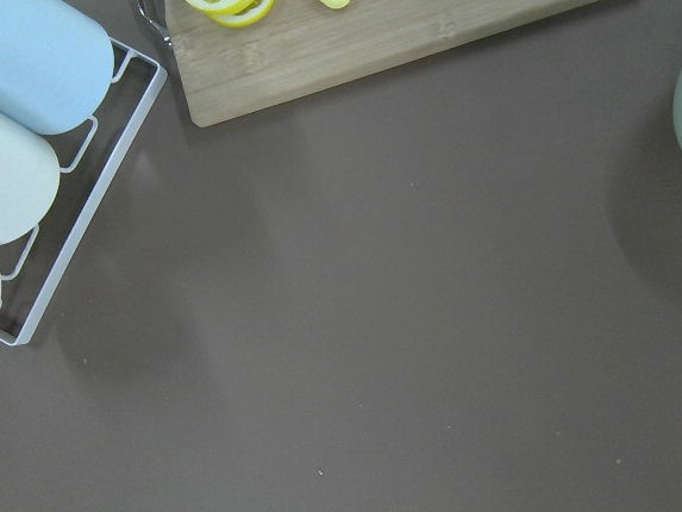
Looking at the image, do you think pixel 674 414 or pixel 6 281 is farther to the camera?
pixel 6 281

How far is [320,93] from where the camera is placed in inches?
15.36

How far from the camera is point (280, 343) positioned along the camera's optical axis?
38.3 centimetres

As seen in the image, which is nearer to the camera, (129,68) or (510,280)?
(510,280)

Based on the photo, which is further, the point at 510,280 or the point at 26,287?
the point at 26,287

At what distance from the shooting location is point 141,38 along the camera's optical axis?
1.325 ft

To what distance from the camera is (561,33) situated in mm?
377

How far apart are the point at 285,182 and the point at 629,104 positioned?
0.239 m

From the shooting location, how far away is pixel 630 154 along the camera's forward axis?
1.208ft

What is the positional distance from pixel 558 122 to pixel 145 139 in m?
0.290

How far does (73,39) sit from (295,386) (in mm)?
248

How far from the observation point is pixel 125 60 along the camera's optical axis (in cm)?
39.7

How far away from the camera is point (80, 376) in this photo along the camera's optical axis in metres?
0.395

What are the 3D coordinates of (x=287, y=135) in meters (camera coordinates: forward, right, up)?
(0.391, -0.038, 0.085)

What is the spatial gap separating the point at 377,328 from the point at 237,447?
0.127 metres

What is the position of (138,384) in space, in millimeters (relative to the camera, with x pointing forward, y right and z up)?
(391, -142, -90)

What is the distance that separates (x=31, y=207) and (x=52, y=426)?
0.173 metres

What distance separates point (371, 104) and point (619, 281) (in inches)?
8.06

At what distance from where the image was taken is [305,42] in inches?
14.86

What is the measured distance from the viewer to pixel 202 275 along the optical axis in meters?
0.391

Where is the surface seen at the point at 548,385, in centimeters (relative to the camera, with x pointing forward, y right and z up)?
(36.5, 13.6, -8.5)
